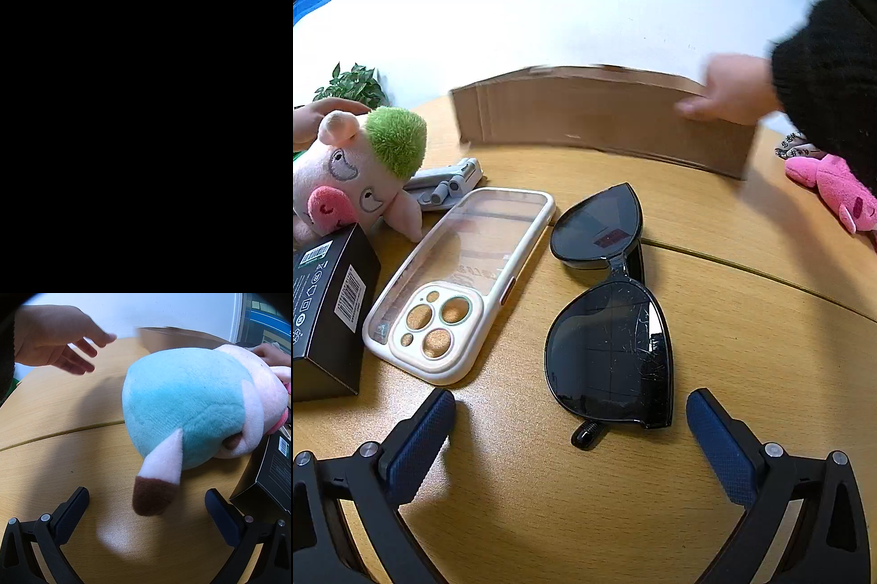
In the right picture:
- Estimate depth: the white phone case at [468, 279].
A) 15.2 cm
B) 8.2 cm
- A
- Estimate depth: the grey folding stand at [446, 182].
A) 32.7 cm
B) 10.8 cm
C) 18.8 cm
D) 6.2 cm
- C
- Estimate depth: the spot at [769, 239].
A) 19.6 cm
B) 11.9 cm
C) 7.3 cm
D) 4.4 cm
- A
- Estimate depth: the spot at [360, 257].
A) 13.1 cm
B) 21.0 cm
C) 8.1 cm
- A
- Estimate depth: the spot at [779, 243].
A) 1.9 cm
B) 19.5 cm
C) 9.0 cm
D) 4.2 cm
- B
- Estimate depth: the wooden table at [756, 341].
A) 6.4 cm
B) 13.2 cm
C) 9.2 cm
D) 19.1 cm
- B
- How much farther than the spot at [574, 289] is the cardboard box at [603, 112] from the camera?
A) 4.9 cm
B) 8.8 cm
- B
